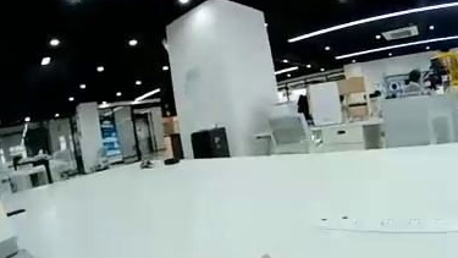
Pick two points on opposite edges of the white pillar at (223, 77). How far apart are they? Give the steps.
Physical size: about 143.1 cm
Endpoints: (174, 85), (274, 70)
Size in the image = sqrt((274 - 174)^2 + (85 - 70)^2) = 101 px
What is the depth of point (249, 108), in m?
3.163
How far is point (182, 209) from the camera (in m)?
0.572
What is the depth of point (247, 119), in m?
3.109
